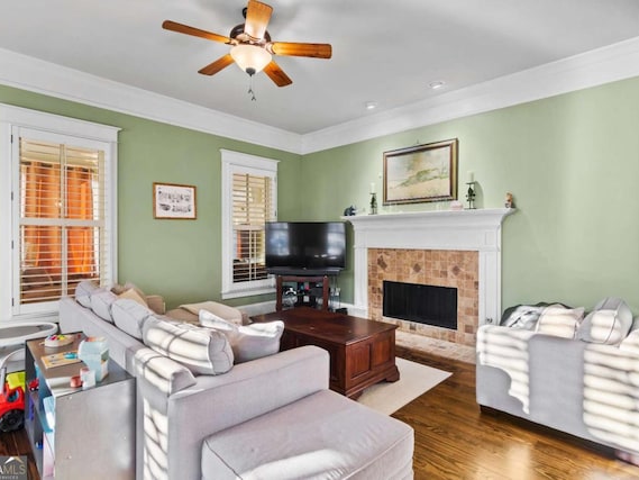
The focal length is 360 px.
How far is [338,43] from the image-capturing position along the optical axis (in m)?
3.14

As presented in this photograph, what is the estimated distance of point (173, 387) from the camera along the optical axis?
1.51 meters

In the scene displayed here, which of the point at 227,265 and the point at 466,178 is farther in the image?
the point at 227,265

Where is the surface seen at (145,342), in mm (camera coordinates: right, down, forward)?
(-957, 561, 1943)

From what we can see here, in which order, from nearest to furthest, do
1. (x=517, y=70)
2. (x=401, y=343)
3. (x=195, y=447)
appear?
(x=195, y=447) → (x=517, y=70) → (x=401, y=343)

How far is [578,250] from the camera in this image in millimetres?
3484

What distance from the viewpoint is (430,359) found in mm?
3901

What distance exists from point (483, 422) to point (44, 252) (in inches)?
167

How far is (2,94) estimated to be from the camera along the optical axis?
3.30 m

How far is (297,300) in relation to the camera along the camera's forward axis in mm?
5406

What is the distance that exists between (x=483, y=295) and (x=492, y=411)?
165 centimetres

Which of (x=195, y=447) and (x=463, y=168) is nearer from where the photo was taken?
(x=195, y=447)

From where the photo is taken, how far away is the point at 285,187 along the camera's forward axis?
588 centimetres

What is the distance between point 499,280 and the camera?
3.98 m

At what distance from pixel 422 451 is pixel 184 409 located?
1565mm

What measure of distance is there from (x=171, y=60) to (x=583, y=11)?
3500 mm

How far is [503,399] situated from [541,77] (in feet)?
10.3

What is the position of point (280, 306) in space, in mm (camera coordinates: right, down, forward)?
(-570, 956, 5133)

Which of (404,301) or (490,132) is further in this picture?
(404,301)

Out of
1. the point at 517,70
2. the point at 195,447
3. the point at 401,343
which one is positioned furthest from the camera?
the point at 401,343

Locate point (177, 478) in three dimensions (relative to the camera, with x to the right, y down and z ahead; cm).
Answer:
(-60, 101, 151)

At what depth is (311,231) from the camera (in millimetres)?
5221

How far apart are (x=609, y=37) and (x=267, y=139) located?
411 centimetres
